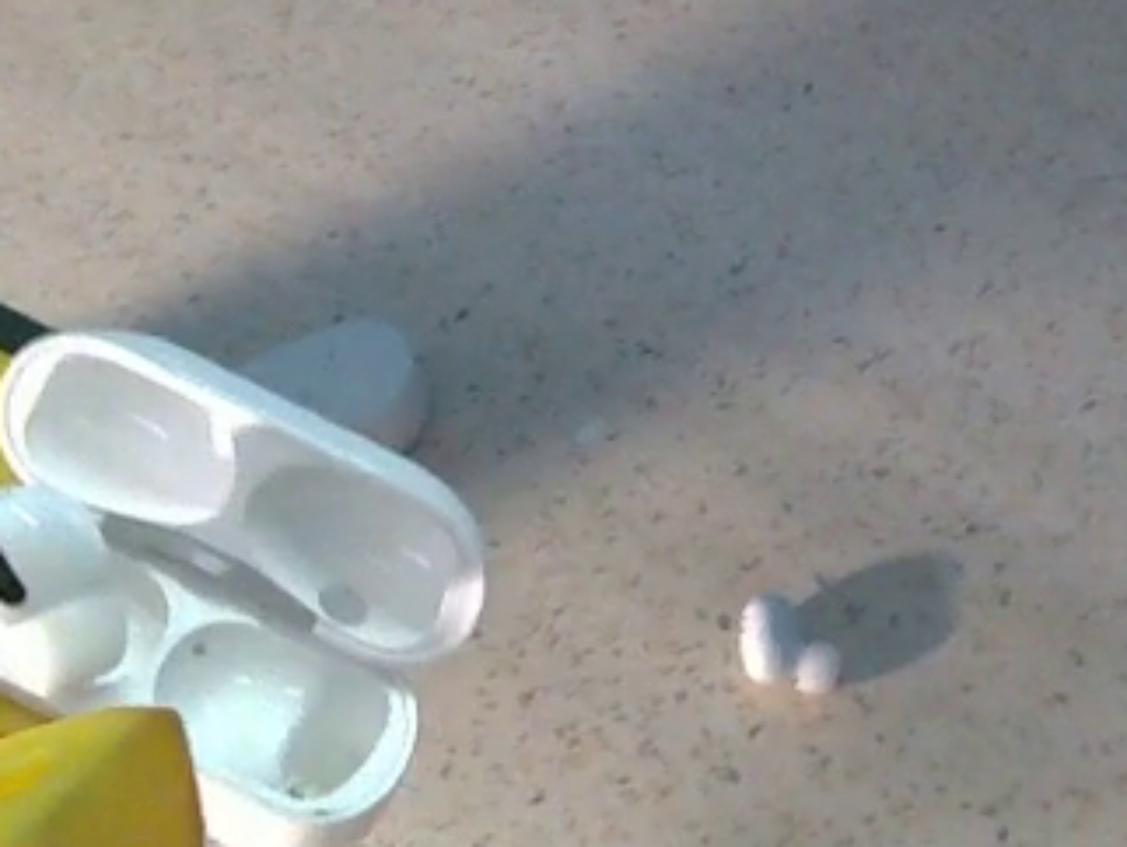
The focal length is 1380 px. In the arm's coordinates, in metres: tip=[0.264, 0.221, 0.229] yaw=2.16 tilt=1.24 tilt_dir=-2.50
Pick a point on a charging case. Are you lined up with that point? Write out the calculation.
Charging case: at (246, 659)
Spot straight below the gripper: below the image
Gap right in the image ≈ -0.059 m
Gap up in the image ≈ 0.037 m
Image right, in the arm's axes = (cos(yaw), sin(yaw)) = (cos(2.16), sin(2.16)) = (-0.556, 0.831)
Image up, in the arm's axes = (-sin(yaw), cos(yaw)) = (-0.831, -0.556)
Move = gap right × image right + gap up × image up = -0.059 × (-0.556, 0.831) + 0.037 × (-0.831, -0.556) = (0.002, -0.070) m
Goal = tip + move = (0.264, 0.221) + (0.002, -0.070) = (0.266, 0.151) m
Distance to move = √(0.002² + (-0.070)²) = 0.070 m
Lined up (within 0.02 m)? 0.070 ≥ 0.02, so no
